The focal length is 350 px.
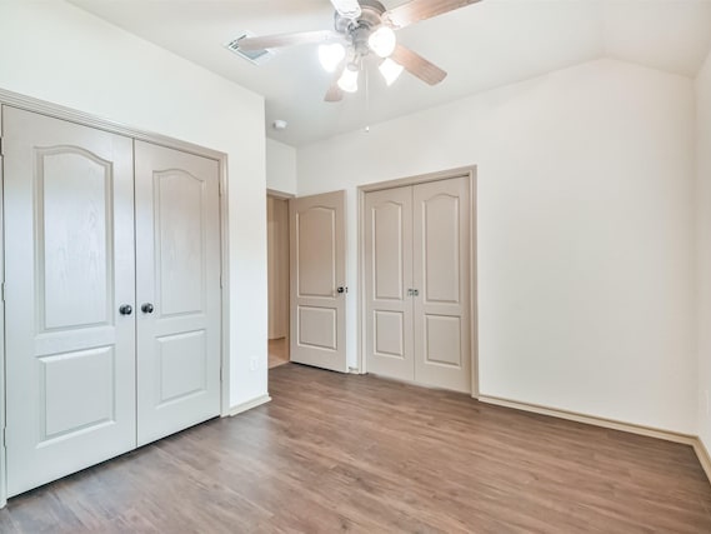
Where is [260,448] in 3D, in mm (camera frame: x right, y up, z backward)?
(-646, -1235, -2390)

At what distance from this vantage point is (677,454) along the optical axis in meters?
2.23

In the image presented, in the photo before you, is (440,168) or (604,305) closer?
(604,305)

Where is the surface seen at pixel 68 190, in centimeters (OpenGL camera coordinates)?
(-170, 45, -208)

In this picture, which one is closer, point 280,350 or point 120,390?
point 120,390

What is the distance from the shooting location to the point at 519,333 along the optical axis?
2.99 metres

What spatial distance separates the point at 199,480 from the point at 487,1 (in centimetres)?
324

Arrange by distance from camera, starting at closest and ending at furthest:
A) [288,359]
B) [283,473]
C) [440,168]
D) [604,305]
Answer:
[283,473], [604,305], [440,168], [288,359]

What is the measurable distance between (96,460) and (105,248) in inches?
52.3

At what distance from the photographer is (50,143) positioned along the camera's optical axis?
2025 mm

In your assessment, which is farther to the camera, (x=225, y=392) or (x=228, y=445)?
(x=225, y=392)

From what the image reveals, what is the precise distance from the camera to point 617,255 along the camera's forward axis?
2.57m

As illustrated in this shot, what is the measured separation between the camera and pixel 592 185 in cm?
266

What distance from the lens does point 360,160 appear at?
156 inches

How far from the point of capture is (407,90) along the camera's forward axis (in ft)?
10.3

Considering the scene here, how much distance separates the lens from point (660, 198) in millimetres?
2432

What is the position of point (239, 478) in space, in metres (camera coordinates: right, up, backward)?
(-0.68, -1.23, -2.05)

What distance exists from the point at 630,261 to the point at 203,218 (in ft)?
10.6

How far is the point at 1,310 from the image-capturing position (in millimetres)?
1837

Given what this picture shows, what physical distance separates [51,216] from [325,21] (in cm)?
200

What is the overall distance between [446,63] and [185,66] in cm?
199

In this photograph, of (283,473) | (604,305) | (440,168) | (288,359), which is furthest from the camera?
(288,359)

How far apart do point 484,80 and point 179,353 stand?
10.8ft
